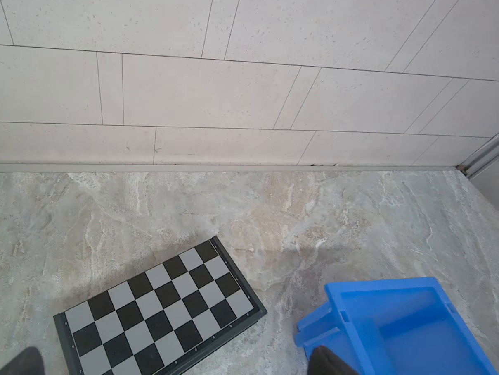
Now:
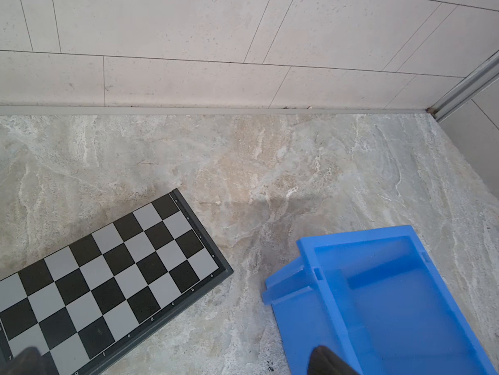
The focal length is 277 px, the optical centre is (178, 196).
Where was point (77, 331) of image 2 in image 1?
[133, 354]
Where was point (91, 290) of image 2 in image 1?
[144, 320]
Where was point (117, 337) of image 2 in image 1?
[166, 363]
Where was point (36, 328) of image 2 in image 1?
[101, 348]
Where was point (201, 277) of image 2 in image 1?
[238, 315]
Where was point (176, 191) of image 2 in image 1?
[215, 238]
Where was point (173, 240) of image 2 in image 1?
[213, 280]
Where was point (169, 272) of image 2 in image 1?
[209, 308]
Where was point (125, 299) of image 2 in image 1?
[173, 330]
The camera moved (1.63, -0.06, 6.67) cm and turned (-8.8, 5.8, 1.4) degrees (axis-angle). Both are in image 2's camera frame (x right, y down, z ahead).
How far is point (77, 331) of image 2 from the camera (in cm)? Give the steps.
In image 1: (133, 354)
Lens distortion: small, but non-square pixels can throw off triangulation
Estimated depth ≈ 27.0 cm
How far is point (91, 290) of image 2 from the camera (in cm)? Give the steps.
In image 1: (144, 320)
Lens distortion: small, but non-square pixels can throw off triangulation
Estimated depth ≈ 28.9 cm
